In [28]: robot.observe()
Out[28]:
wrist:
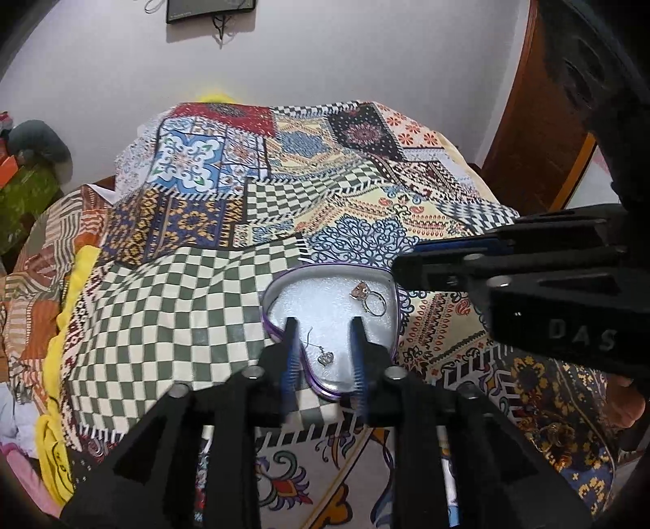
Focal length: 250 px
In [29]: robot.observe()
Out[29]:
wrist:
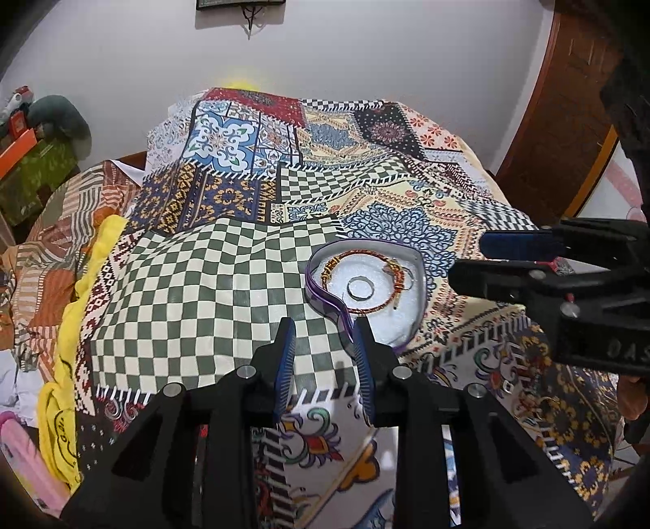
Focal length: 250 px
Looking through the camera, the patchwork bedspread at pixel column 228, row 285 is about 198 millimetres away.
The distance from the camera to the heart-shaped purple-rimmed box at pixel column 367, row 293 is 191 millimetres.
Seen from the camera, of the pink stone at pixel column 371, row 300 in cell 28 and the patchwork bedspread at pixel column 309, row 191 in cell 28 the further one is the patchwork bedspread.
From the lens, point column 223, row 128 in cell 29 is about 368 millimetres away.
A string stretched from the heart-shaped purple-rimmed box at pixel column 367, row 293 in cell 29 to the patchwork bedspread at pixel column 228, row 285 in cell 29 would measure 115 millimetres.
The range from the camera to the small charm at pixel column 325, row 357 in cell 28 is 155 millimetres.
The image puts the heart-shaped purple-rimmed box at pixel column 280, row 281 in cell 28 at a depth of 178 millimetres.
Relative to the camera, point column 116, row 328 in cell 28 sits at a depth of 153 millimetres.
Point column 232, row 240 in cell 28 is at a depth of 271 millimetres.
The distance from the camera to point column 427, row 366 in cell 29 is 168 millimetres.
